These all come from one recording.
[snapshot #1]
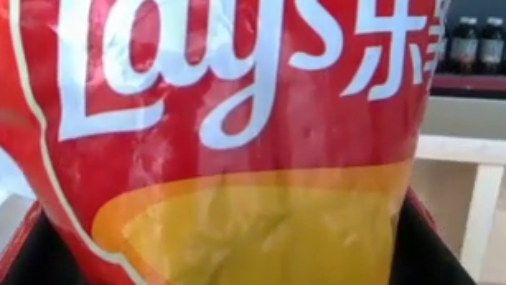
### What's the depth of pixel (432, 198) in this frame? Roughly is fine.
~42 centimeters

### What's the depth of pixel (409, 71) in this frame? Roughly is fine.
~7 centimeters

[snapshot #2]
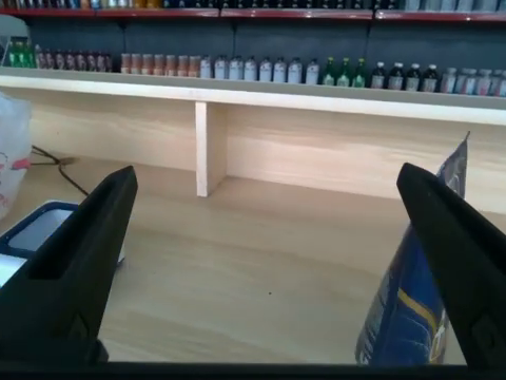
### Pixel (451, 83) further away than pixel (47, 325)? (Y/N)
Y

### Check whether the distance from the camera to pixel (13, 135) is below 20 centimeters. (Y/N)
N

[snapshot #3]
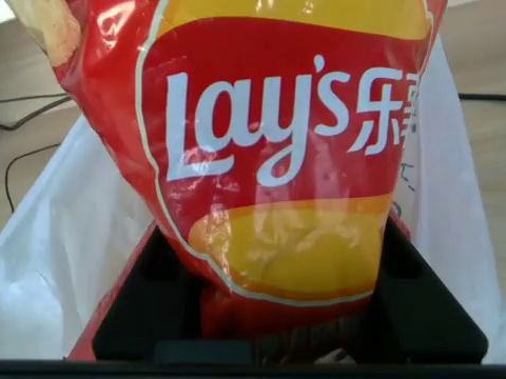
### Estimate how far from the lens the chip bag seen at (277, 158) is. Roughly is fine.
~6 centimeters

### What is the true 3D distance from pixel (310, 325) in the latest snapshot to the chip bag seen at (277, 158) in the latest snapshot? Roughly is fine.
~4 centimeters

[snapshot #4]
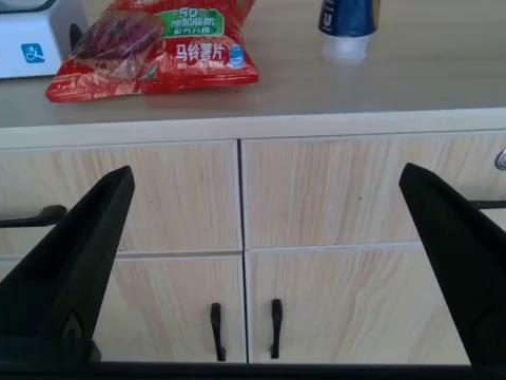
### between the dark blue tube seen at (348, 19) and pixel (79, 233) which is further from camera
the dark blue tube seen at (348, 19)

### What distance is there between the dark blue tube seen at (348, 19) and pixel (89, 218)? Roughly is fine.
~31 centimeters

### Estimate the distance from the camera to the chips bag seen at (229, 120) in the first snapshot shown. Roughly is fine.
~7 centimeters

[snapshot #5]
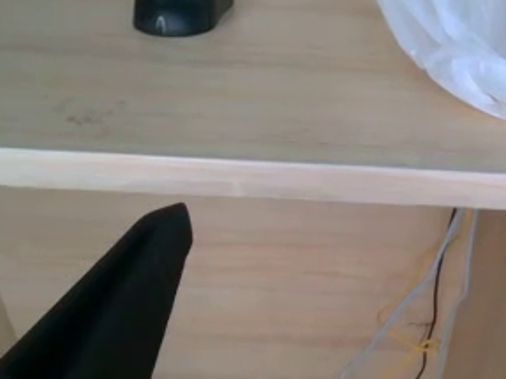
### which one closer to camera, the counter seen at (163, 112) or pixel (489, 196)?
pixel (489, 196)

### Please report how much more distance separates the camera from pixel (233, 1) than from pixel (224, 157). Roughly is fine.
~16 centimeters

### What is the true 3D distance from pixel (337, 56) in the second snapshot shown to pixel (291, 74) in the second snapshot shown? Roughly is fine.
~26 centimeters

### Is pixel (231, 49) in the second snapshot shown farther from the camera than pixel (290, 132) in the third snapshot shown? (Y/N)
Y

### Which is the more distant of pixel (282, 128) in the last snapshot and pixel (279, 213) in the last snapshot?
pixel (279, 213) in the last snapshot

